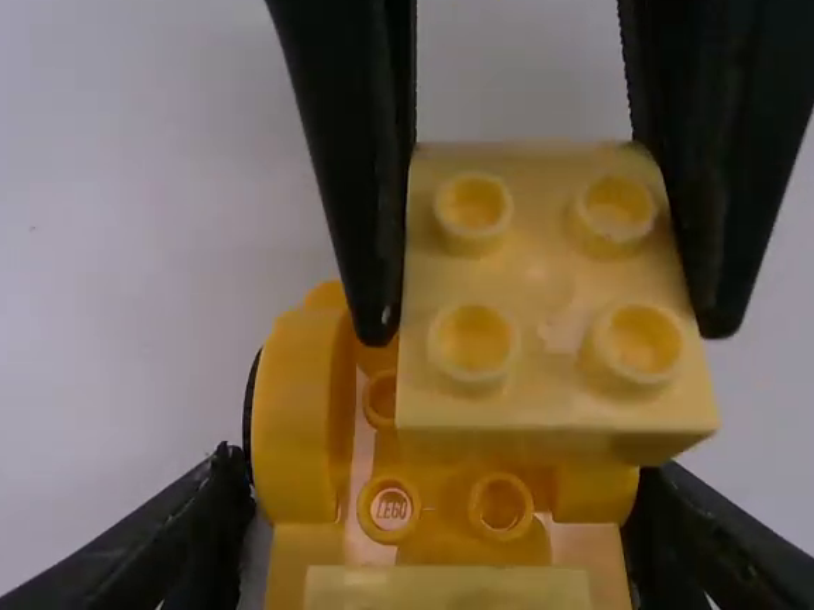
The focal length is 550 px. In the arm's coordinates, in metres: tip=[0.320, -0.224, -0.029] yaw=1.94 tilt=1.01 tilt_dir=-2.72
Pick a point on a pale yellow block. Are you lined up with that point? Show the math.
Pale yellow block: pixel (407, 588)
Where the gripper would land if it went straight down: (427, 476)
Gap right in the picture ≈ 0.000 m
Gap up in the picture ≈ -0.018 m
Picture right, in the arm's axes = (cos(yaw), sin(yaw)) = (cos(1.94), sin(1.94)) = (-0.361, 0.933)
Picture up, in the arm's axes = (-sin(yaw), cos(yaw)) = (-0.933, -0.361)
Move = gap right * picture right + gap up * picture up = 0.000 * (-0.361, 0.933) + (-0.018) * (-0.933, -0.361) = (0.017, 0.006) m
Target = tip + move = (0.320, -0.224) + (0.017, 0.006) = (0.337, -0.218) m
Length of the move = sqrt(0.017^2 + 0.006^2) = 0.018 m
Lined up (within 0.02 m)? 0.018 < 0.02, so yes
